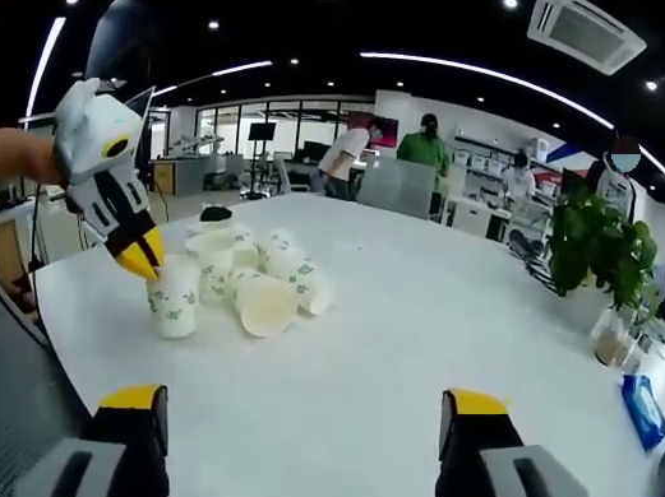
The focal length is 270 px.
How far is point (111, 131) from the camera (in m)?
0.153
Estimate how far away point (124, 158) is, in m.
0.203
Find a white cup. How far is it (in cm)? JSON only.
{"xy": [212, 247], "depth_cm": 35.4}
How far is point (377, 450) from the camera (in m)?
0.181
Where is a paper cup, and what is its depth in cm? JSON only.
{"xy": [266, 303], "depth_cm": 30.5}
